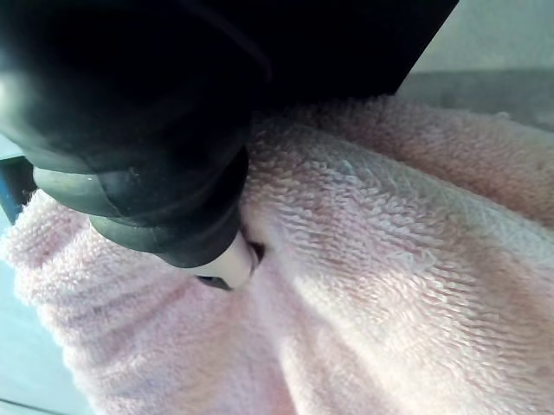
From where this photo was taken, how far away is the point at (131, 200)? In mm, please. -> 77 millimetres
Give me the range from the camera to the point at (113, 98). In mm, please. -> 58 millimetres
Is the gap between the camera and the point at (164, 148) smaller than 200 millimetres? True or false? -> True
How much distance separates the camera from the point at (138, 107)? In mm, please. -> 63 millimetres
